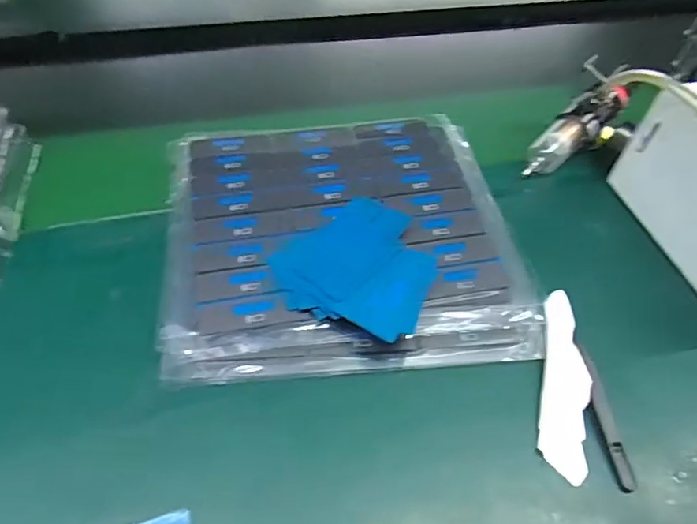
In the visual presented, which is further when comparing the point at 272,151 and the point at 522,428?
the point at 272,151

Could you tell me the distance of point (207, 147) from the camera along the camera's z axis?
1.502 ft

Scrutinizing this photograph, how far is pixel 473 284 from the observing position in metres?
0.376

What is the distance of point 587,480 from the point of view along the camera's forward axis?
1.021 ft

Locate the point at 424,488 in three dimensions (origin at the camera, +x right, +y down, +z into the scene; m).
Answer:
(0.044, 0.131, 0.301)

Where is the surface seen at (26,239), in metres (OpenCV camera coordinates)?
(-0.249, -0.017, 0.402)

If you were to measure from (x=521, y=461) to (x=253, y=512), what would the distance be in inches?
6.32

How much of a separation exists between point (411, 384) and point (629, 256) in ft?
0.781

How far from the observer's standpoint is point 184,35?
648 mm

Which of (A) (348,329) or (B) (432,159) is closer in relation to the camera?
(A) (348,329)

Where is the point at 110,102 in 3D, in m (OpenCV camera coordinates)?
(-0.318, -0.213, 0.695)

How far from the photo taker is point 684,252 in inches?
16.39

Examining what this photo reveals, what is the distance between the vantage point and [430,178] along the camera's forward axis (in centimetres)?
44.2

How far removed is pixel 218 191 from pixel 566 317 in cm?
28.2

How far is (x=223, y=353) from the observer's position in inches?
13.17

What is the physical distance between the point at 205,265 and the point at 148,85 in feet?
1.471

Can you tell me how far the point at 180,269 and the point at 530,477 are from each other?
26.5 centimetres

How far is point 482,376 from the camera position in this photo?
0.351 m

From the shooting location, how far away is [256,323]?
1.133 ft

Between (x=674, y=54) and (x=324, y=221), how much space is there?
1.716 feet

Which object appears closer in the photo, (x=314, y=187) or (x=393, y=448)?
(x=393, y=448)
